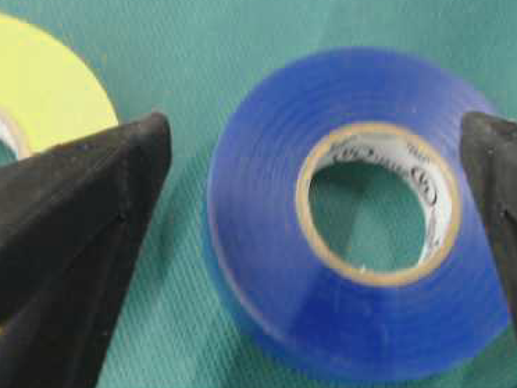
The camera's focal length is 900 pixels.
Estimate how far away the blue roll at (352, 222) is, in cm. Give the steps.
True size ~ 7.4 cm
Edge pixels: (340, 51), (365, 381)
Apparent size = sqrt((365 - 340)**2 + (381 - 51)**2) = 331 px
Distance = focal length * true size / apparent size = 900 * 7.4 / 331 = 20.1 cm
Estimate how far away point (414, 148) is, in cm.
20.6
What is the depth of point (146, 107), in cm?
21.5
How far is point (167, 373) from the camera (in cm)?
19.3
